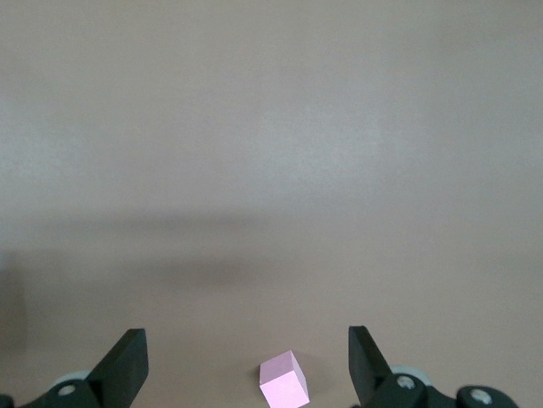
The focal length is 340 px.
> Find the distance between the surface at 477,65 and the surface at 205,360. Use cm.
About 67.3 cm.
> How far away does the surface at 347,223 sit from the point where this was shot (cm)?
About 57.4 cm.
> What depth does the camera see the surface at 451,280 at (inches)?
About 23.0 in.
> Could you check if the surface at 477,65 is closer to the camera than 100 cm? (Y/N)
Y.
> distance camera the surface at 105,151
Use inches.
About 22.0 in.
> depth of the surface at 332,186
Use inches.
About 22.4 in.
